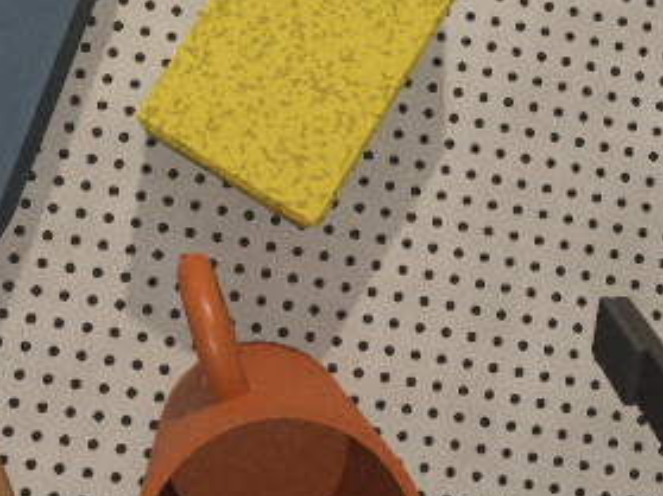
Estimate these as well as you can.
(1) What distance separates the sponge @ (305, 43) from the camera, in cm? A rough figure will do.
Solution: 26 centimeters
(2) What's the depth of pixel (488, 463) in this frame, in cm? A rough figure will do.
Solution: 31 centimeters
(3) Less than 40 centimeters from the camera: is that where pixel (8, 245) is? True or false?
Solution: true
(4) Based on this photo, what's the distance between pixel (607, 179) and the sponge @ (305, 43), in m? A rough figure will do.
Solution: 0.13 meters
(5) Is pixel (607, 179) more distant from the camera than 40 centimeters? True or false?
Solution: false
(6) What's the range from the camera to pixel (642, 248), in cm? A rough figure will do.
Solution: 31 centimeters
